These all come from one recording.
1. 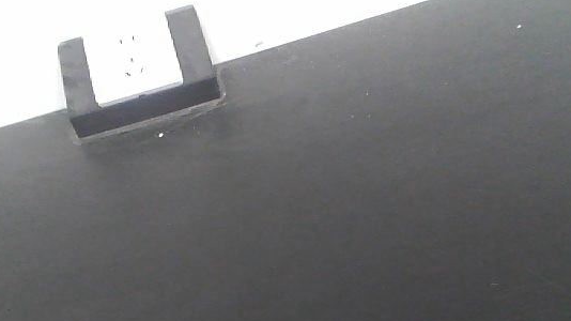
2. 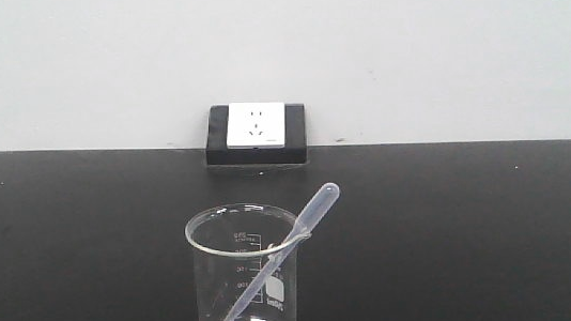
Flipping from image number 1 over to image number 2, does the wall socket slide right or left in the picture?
Right.

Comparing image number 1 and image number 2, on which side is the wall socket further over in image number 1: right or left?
Left.

